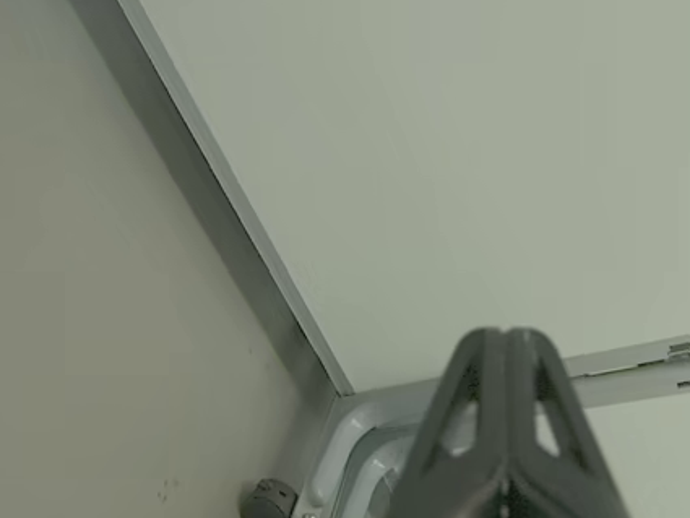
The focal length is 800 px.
- depth reading for the point at column 440, row 286: 869 mm.
- depth reading for the point at column 637, row 371: 871 mm.
- depth reading for the point at column 309, row 267: 901 mm.
- depth reading for the point at column 676, row 205: 749 mm.
- depth reading for the point at column 135, row 388: 771 mm.
- depth reading for the point at column 219, row 194: 975 mm.
- distance from the point at column 676, row 205 to the point at column 284, row 369: 506 mm.
- Distance (the point at column 219, row 194, the point at column 637, row 371): 528 mm.
